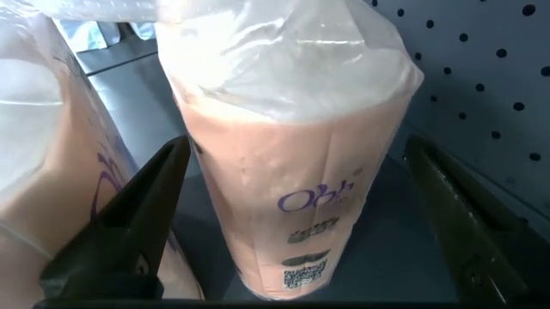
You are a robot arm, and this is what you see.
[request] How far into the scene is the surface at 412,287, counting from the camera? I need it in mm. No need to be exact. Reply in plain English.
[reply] That's 214 mm.
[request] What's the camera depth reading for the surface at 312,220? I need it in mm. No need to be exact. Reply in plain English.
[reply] Around 111 mm.
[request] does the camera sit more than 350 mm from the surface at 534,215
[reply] no
